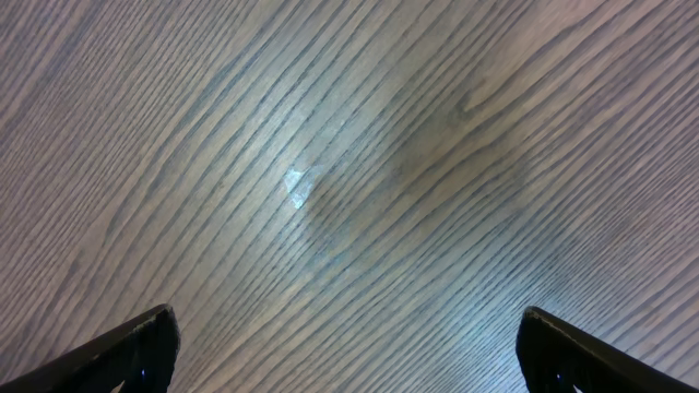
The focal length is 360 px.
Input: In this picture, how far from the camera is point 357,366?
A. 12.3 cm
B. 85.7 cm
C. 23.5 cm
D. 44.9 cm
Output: C
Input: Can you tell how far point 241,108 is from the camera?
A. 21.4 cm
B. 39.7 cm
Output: A
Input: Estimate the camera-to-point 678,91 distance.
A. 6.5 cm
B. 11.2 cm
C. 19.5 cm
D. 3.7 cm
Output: C
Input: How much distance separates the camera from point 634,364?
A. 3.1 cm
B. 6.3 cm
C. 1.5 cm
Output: B
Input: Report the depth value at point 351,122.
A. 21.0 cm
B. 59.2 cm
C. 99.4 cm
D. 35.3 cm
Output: A
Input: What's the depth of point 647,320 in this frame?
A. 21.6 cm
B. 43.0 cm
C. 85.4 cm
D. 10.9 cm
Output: A
